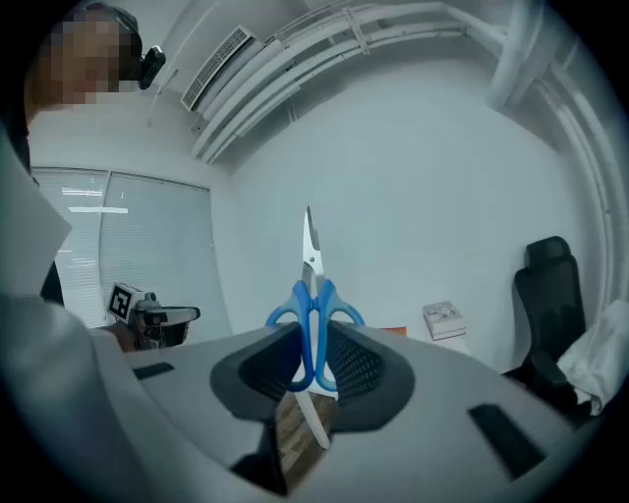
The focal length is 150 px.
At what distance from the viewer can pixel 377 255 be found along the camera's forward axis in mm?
891

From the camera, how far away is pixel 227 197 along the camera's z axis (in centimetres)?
153.6

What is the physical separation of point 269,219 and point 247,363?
1.367 metres

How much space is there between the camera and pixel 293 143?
1171 millimetres

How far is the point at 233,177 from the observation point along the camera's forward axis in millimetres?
1619

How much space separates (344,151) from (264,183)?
2.640 feet

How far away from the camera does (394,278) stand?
84.4 cm

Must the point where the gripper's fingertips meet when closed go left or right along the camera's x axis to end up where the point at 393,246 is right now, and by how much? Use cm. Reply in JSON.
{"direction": "right", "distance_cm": 48.5}

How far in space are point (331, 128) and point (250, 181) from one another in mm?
981

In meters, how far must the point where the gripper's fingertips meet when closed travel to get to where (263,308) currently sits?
1.533

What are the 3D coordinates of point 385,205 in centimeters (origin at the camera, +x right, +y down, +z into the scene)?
(43.9, -26.6, 85.2)

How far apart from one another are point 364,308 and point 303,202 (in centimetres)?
90.7

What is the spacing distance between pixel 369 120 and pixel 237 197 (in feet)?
5.015

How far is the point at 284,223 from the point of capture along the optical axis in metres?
1.239

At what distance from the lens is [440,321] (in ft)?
1.775

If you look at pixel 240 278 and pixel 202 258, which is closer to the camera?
pixel 202 258

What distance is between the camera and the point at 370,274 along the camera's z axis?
0.920 metres

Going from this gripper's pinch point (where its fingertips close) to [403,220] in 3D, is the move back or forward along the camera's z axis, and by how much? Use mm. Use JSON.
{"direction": "forward", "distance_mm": 699}

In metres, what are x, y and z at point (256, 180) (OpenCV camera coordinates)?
(-0.613, -0.711, 1.404)

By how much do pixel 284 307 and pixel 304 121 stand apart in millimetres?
1565

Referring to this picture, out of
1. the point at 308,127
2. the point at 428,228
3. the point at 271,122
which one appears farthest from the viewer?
the point at 271,122

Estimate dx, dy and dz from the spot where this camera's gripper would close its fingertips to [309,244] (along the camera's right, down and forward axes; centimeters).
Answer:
(0.1, -5.7, 3.0)

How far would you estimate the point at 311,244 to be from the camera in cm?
13.7

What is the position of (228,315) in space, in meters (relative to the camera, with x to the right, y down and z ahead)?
(-0.847, 0.659, 1.261)

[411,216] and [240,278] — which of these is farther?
[240,278]

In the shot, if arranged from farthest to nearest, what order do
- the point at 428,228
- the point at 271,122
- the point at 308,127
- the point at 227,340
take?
the point at 271,122
the point at 308,127
the point at 428,228
the point at 227,340
